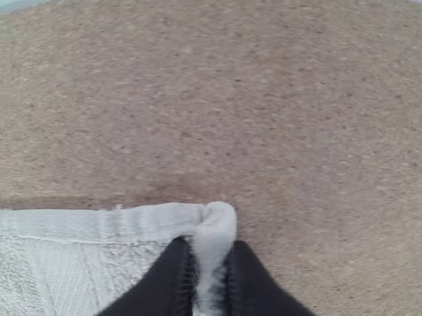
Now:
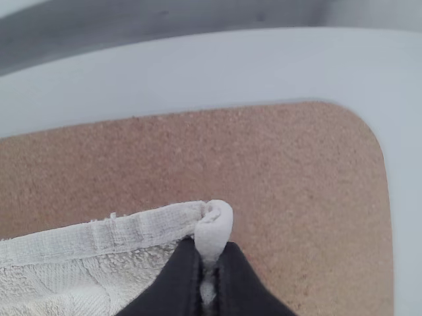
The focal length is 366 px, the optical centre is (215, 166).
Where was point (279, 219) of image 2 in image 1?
[363, 198]
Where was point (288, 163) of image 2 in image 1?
[387, 98]
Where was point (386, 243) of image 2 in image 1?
out of view
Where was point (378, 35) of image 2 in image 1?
out of view
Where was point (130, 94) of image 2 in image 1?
out of view
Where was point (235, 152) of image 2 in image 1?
[299, 63]
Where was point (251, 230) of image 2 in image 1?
[315, 214]
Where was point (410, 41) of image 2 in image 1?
out of view
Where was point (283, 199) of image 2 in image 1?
[374, 163]
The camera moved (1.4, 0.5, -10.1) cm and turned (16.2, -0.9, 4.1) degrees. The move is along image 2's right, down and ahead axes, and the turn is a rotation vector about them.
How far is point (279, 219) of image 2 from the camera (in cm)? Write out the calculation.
Match in image 1: (363, 198)
Lens distortion: too large to triangulate
Estimated depth ~ 19.7 cm
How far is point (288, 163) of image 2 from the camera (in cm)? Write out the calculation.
Match in image 1: (387, 98)
Lens distortion: too large to triangulate
Estimated depth ~ 20.3 cm
